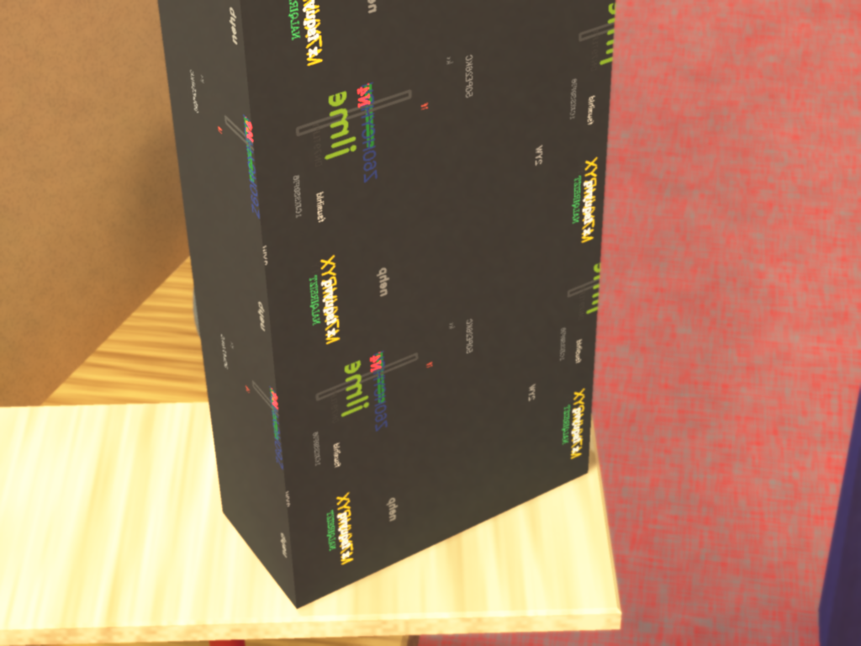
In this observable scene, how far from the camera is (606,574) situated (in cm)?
43.9

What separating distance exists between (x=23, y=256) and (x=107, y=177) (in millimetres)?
62

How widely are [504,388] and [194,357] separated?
1.200ft

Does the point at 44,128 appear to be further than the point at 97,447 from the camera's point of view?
Yes

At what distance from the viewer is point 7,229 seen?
0.691 m

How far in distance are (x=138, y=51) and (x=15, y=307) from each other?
127 millimetres

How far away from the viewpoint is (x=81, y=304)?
29.78 inches

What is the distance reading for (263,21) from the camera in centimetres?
32.9

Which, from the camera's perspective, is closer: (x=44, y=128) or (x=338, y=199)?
(x=338, y=199)

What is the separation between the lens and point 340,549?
0.427 m

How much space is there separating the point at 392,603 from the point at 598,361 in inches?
58.65

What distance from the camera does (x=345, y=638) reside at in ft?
2.094

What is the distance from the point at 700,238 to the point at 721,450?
15.30 inches

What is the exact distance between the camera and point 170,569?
44.3 cm

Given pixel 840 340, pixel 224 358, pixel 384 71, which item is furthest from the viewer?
pixel 840 340

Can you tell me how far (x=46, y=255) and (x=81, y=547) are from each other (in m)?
0.295

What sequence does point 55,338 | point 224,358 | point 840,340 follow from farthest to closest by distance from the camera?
point 840,340 > point 55,338 > point 224,358

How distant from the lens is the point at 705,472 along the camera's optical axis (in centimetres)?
176.2

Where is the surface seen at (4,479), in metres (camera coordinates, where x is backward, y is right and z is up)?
(-0.470, -0.119, -0.044)

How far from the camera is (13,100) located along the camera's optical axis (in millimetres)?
672

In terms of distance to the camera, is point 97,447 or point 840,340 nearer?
point 97,447

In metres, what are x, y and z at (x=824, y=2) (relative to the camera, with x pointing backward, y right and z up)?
(-2.575, 0.601, 0.488)

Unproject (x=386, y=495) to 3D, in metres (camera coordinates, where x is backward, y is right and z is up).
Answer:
(-0.425, -0.011, -0.044)
